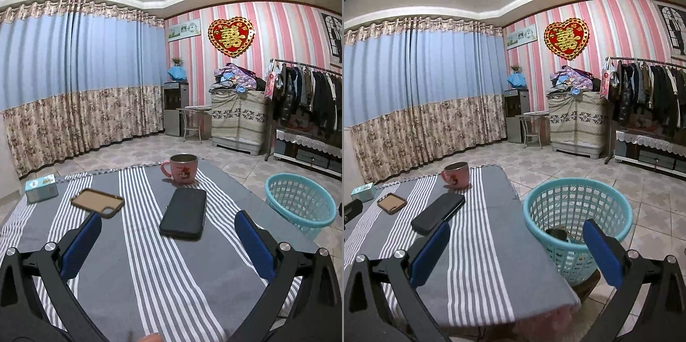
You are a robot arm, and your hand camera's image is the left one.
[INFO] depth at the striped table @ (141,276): 0.20 meters.
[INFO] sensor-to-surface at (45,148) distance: 1.74 meters.
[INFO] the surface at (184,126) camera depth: 2.87 meters.
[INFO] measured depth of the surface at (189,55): 2.48 meters.
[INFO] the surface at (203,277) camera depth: 0.20 meters.
